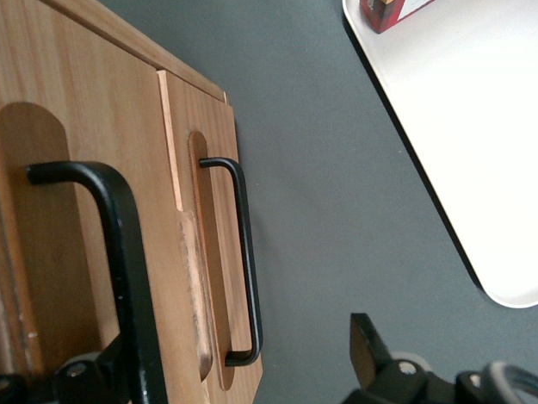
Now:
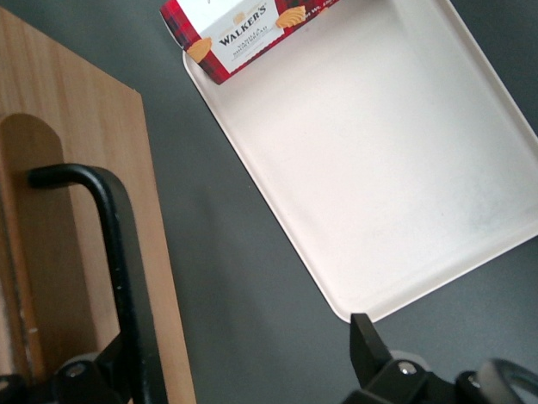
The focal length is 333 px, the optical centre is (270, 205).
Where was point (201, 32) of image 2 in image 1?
out of view
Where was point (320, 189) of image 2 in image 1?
[484, 159]
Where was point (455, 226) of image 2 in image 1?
out of view
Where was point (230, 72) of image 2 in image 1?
[399, 19]
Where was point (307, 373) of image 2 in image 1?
[440, 352]
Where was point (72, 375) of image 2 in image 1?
on the gripper
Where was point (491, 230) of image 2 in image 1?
out of view
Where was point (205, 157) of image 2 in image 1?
[352, 116]
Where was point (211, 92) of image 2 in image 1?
[369, 42]
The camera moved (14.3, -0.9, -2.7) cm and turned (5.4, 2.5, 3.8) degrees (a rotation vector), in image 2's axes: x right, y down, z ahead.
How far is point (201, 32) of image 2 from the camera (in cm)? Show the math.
Same point in image 1: out of view, so can't triangulate
Depth by eye ≈ 27.8 cm
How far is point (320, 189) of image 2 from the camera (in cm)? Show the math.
Same point in image 1: (484, 159)
Lens distortion: small
With the camera's turn undone = (484, 159) rotated by (-5.4, -2.5, -3.8) degrees = (460, 178)
Shift in x = 460 − 320 = 140 px
Pixels from centre = 460 − 270 = 190 px
Depth = (focal length × move right − pixels from centre × move ahead) ÷ shift = (333 × 14.3 − 190 × (-2.7)) ÷ 140 = (4761.9 − (-513)) ÷ 140 = 5274.9 ÷ 140 = 37.7 cm
